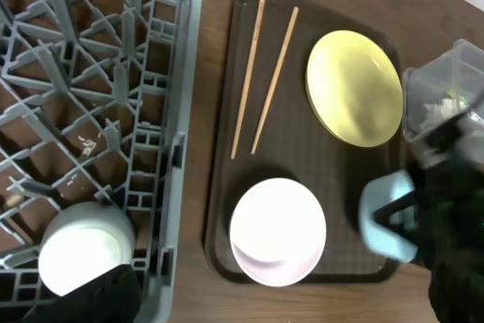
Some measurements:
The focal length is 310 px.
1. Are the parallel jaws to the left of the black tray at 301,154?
Yes
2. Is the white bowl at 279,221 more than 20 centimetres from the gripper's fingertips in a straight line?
Yes
